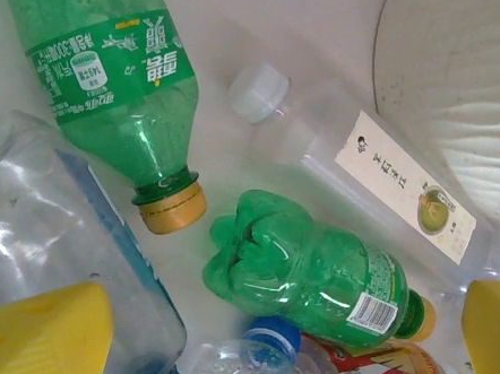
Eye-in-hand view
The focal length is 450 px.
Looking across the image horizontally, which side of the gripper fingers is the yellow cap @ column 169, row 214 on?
Left
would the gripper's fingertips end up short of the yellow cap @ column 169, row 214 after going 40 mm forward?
Yep
